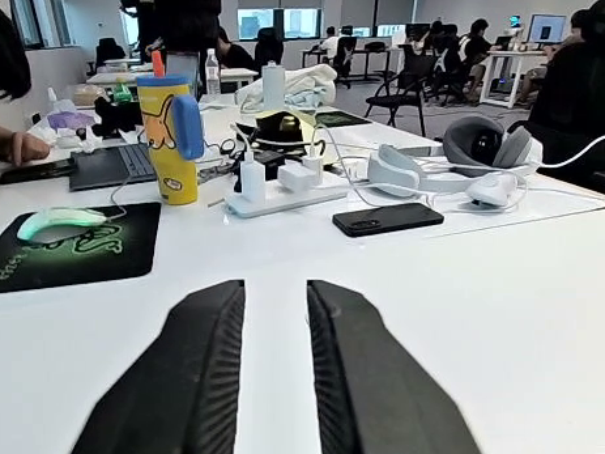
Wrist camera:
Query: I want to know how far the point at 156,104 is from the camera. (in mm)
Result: Approx. 649 millimeters
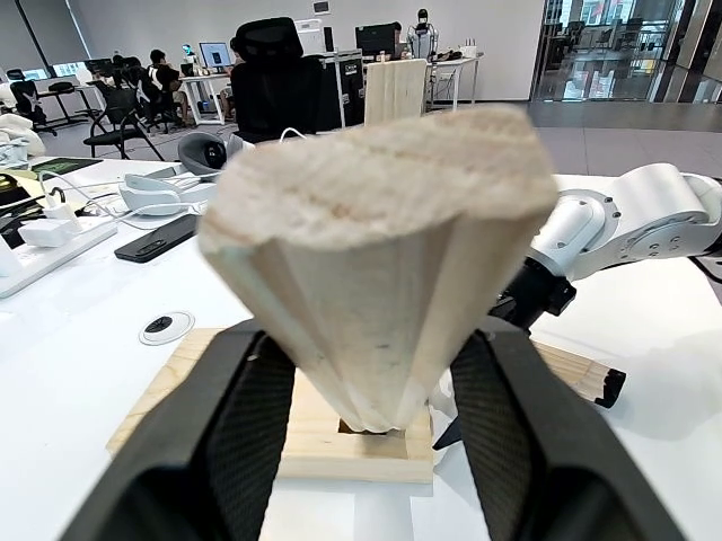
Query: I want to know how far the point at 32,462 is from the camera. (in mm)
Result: Approx. 270 millimeters
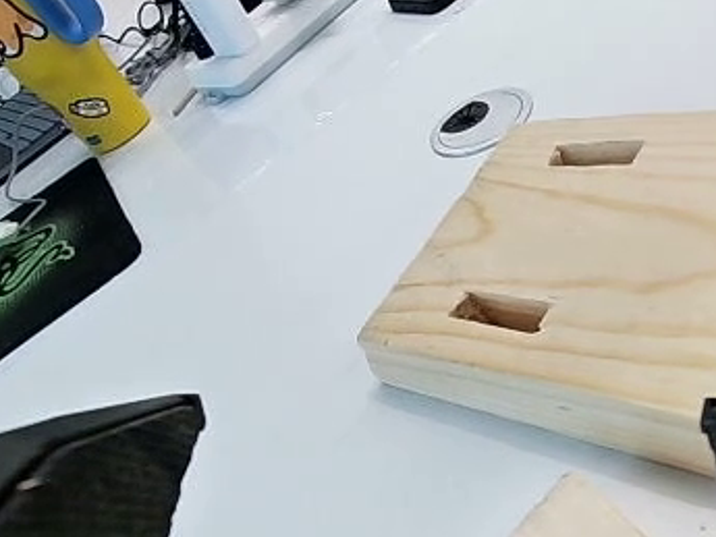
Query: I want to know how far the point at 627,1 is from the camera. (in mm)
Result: Approx. 383 millimeters
